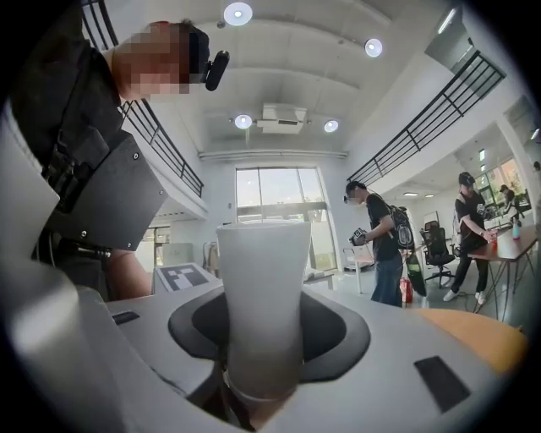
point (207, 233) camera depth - 526 cm.
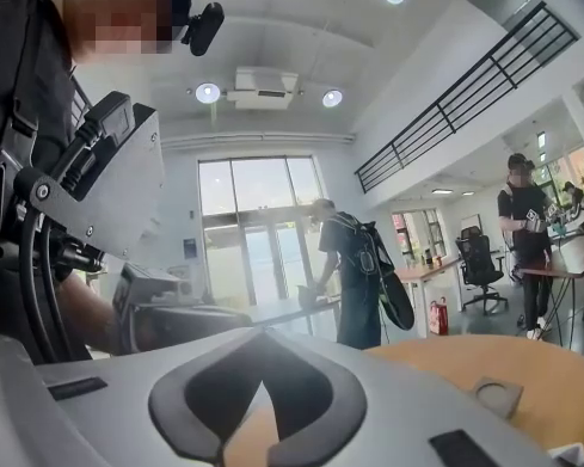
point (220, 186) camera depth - 598 cm.
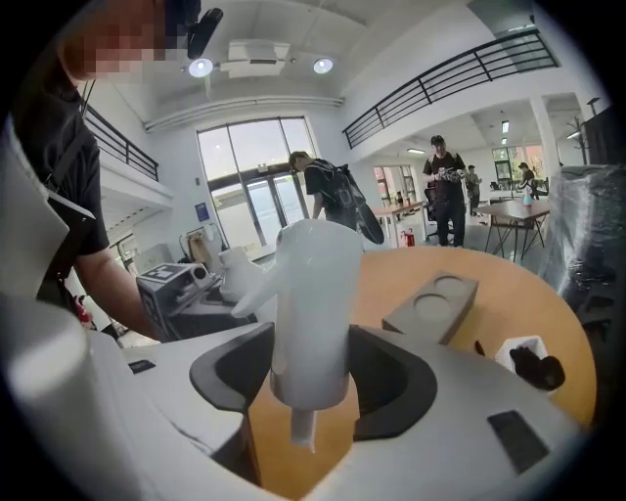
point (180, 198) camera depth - 389 cm.
